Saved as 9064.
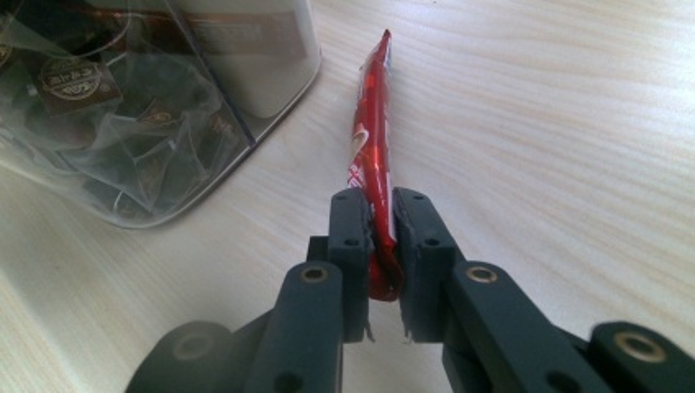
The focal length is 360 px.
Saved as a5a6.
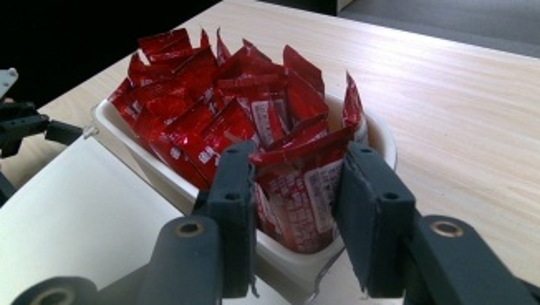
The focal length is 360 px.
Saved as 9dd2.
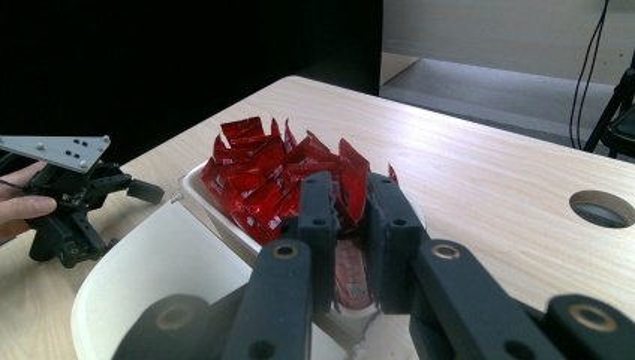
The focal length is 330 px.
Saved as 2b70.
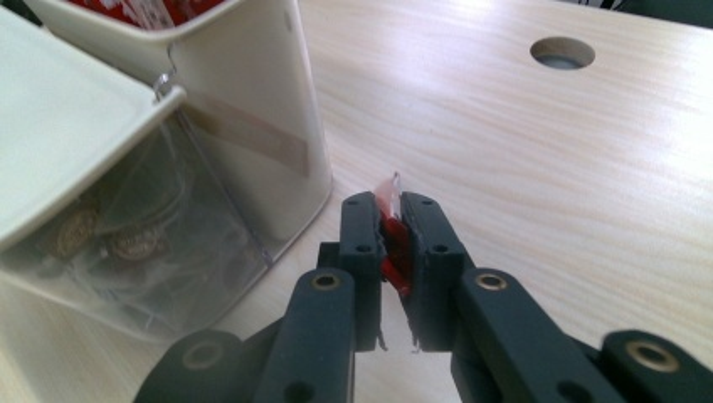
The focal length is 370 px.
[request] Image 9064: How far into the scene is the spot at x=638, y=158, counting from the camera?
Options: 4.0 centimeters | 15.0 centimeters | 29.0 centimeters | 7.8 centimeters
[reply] 15.0 centimeters
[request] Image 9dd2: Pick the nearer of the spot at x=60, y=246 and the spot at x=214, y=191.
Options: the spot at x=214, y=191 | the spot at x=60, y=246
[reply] the spot at x=214, y=191
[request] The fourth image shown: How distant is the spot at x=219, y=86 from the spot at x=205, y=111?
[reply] 1.0 centimeters
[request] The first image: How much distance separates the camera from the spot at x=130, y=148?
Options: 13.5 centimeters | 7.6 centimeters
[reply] 13.5 centimeters
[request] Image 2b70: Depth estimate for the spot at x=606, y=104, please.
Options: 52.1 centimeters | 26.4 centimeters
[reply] 26.4 centimeters
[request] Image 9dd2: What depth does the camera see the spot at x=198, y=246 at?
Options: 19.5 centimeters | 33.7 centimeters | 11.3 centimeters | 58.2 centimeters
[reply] 19.5 centimeters
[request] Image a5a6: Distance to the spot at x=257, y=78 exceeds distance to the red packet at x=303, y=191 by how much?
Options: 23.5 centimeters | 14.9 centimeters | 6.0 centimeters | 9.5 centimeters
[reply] 6.0 centimeters
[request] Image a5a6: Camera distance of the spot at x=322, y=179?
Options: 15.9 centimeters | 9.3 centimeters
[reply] 9.3 centimeters
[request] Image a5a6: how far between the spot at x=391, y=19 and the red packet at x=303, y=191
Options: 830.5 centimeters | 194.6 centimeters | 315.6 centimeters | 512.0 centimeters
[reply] 194.6 centimeters
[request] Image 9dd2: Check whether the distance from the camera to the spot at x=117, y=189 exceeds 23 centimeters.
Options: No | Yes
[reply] Yes
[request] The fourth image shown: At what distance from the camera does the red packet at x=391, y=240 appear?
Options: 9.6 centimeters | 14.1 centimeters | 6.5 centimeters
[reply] 9.6 centimeters
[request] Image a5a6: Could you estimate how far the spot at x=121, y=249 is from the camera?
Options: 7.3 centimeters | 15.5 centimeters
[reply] 15.5 centimeters
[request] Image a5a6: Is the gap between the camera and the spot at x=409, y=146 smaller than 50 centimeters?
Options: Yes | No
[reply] Yes
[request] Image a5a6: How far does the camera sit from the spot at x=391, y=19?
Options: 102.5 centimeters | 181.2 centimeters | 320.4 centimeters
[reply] 181.2 centimeters
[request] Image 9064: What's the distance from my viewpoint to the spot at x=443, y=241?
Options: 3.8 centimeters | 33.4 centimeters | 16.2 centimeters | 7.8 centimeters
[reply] 7.8 centimeters
